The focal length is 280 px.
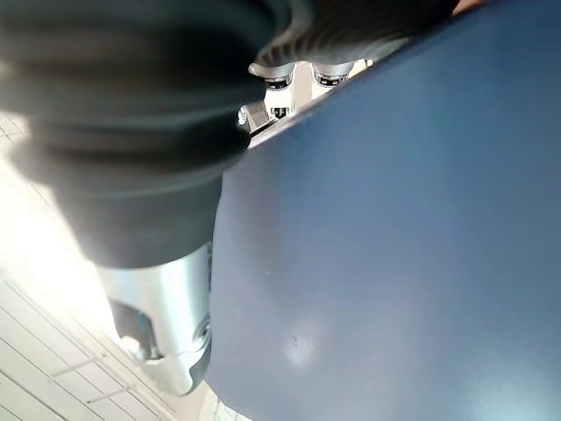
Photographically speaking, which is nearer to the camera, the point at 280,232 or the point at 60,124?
the point at 60,124

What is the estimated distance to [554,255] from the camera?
59mm

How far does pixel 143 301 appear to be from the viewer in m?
0.077

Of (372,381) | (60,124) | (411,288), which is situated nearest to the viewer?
(60,124)

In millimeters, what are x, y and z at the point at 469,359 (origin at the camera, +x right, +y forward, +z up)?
(62, 86, -41)

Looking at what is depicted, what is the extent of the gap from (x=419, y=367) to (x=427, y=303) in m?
0.031

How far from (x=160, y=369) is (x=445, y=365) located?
9.4cm

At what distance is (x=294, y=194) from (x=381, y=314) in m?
0.052

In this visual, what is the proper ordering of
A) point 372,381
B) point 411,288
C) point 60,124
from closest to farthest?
point 60,124 < point 411,288 < point 372,381

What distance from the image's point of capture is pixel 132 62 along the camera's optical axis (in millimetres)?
47

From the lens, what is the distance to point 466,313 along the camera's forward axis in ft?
0.254

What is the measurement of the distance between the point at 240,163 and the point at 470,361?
0.098 metres

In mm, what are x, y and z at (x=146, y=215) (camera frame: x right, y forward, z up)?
(-28, 65, 2)

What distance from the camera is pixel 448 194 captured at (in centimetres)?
6.6

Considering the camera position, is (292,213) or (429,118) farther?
(292,213)

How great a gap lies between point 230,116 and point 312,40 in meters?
0.031

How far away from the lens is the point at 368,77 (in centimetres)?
6.4

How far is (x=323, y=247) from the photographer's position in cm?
9.4

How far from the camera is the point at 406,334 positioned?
0.312 ft

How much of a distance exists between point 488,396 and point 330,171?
0.086 metres

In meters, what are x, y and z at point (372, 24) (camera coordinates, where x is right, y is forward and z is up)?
(0.025, 0.065, 0.047)

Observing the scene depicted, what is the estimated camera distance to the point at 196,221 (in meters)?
0.072

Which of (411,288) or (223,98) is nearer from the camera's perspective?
(223,98)
